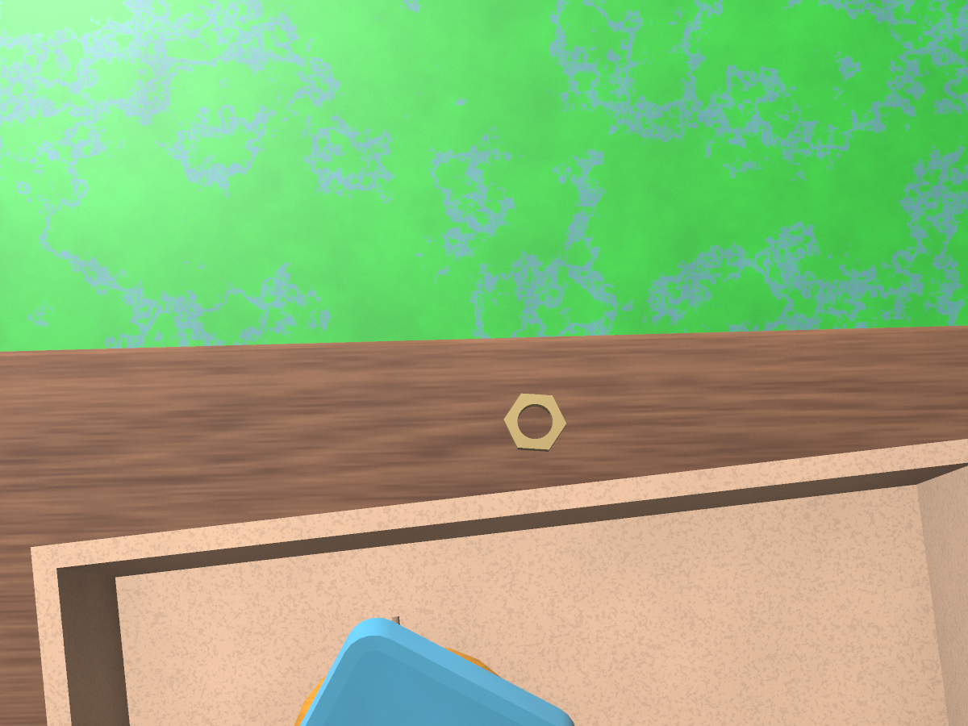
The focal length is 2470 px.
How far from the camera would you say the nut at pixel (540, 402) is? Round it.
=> about 87 centimeters
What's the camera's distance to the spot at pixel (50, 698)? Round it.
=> about 75 centimeters
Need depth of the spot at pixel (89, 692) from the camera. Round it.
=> about 79 centimeters
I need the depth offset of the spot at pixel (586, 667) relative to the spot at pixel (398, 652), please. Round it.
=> about 12 centimeters
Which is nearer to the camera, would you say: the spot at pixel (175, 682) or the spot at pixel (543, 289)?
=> the spot at pixel (175, 682)
